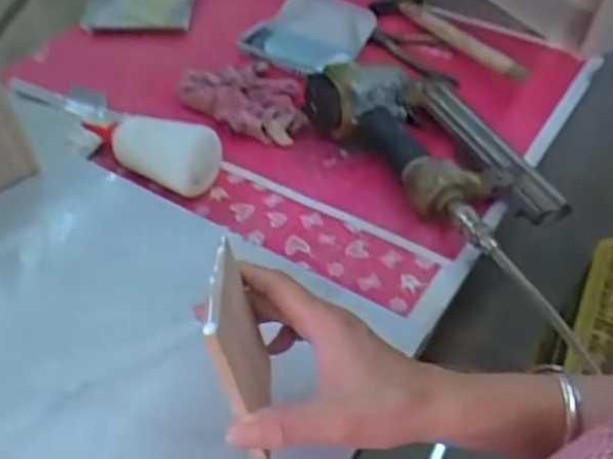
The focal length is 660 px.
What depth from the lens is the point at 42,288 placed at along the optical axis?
1.701 feet

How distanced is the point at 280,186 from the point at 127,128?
0.162 m

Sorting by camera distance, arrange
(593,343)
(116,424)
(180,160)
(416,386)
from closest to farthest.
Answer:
(416,386)
(116,424)
(180,160)
(593,343)

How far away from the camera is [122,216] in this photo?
572 millimetres

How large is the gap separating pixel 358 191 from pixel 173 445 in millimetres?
298

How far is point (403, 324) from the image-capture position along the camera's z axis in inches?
20.72

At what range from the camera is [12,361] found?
0.461m

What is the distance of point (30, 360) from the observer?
46.3 cm

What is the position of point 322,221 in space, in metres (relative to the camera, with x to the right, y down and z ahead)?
(0.014, -0.006, 0.605)

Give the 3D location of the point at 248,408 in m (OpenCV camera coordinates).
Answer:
(-0.031, 0.096, 0.351)

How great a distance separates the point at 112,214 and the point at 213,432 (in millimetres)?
228

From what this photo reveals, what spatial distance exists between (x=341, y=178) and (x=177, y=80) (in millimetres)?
218

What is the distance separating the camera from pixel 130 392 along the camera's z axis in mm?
451

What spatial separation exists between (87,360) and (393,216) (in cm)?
29.1

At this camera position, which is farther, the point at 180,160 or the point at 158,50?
the point at 158,50

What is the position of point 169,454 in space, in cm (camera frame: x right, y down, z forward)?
(-9.1, 14.9, 42.6)

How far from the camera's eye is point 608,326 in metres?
1.052

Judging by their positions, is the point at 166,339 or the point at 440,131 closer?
the point at 166,339

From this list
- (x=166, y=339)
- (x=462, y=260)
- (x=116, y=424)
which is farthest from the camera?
(x=462, y=260)

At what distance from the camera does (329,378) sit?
366 mm

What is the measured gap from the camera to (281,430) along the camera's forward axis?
0.350m

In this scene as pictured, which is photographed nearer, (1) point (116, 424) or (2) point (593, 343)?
(1) point (116, 424)

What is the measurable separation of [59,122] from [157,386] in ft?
1.122
